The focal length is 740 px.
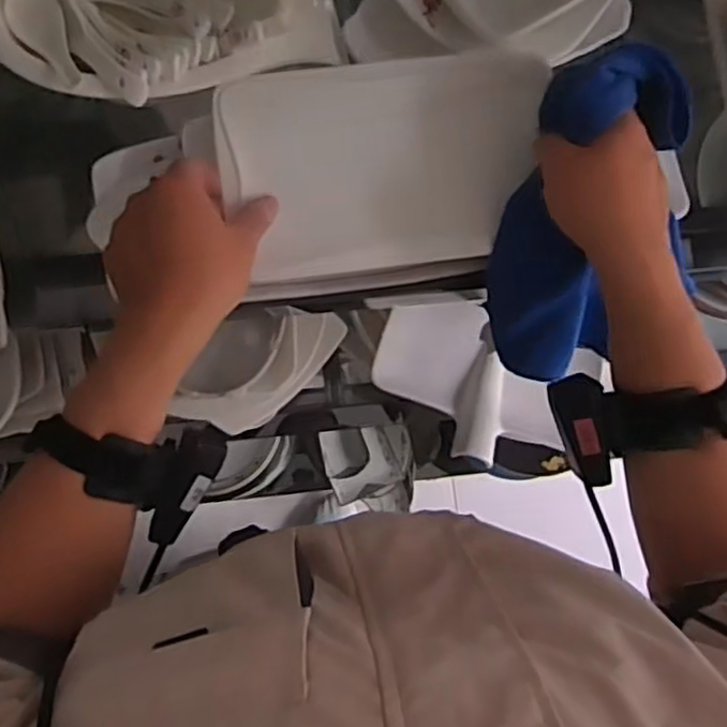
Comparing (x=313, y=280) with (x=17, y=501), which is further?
(x=313, y=280)

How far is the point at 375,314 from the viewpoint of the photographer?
859 mm

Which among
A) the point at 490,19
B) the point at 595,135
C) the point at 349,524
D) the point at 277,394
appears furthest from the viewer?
the point at 277,394

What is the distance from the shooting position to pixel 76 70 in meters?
0.49

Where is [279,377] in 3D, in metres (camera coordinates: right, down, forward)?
(-0.088, 0.015, 0.777)

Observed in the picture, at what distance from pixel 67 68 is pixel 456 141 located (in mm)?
281

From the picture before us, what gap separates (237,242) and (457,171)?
0.20 m

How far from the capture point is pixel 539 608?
32.7 cm

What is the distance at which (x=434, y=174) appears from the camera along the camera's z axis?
585 mm

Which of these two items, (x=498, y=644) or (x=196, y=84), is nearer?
(x=498, y=644)

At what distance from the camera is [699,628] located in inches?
15.30

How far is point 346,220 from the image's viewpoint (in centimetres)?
58.8

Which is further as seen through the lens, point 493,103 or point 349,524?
point 493,103

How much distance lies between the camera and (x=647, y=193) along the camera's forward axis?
0.46 meters

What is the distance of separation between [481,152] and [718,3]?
0.25 m

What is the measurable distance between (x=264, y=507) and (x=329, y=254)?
104.6 cm

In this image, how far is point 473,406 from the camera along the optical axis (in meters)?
0.81

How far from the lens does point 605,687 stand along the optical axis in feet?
0.91

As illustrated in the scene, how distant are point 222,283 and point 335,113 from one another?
185mm

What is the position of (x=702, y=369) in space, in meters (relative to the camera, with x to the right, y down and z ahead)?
(0.204, 0.004, 0.447)

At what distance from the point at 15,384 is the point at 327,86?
0.51 meters

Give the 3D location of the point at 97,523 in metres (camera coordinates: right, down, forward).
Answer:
(-0.164, 0.099, 0.457)

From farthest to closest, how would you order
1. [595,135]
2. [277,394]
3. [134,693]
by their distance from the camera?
[277,394]
[595,135]
[134,693]
